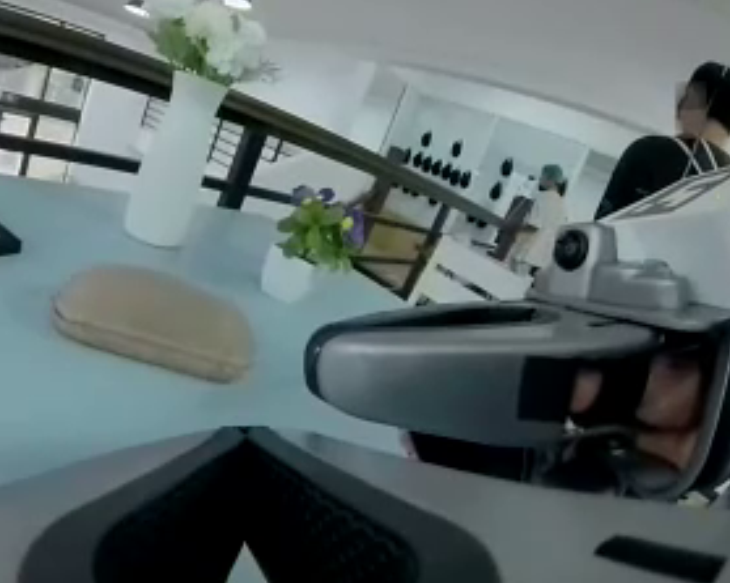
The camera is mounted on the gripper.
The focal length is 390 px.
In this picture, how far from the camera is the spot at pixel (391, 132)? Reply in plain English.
From the lens, the spot at pixel (391, 132) is about 514.2 cm away.
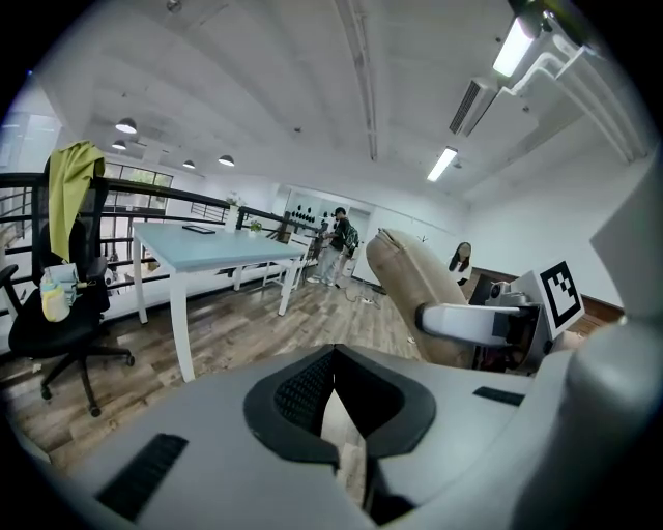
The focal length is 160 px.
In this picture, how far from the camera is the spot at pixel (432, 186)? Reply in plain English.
From the lens, the spot at pixel (432, 186) is about 345.7 cm away.
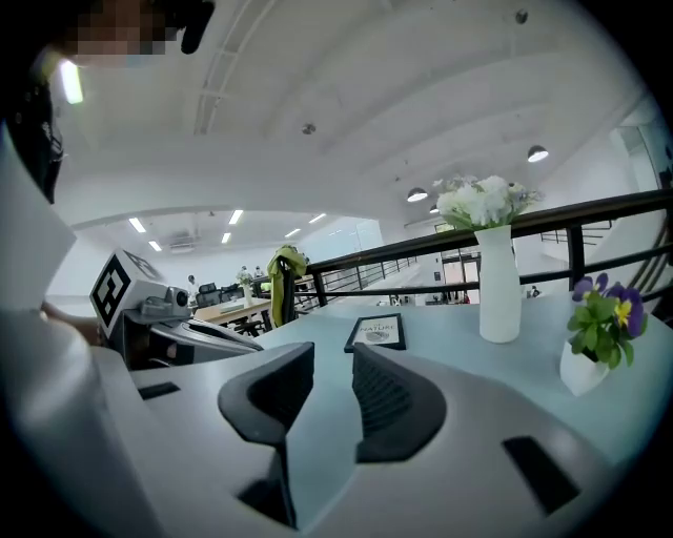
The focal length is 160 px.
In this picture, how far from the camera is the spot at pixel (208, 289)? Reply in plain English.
From the lens, the spot at pixel (208, 289) is about 219.9 cm away.
